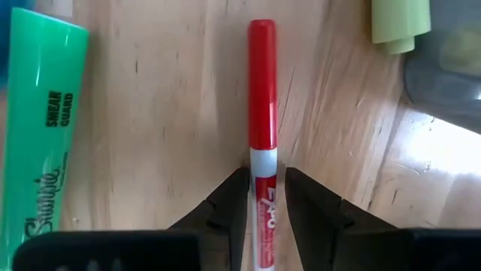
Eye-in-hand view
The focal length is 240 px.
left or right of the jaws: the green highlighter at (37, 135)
left
